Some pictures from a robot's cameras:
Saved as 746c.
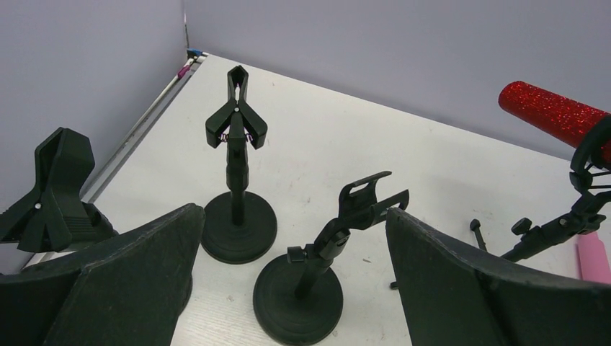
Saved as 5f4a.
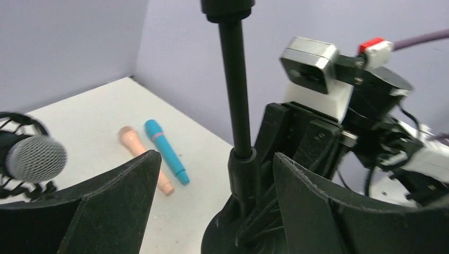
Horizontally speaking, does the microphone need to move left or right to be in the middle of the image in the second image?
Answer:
right
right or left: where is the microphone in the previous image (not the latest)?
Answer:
right
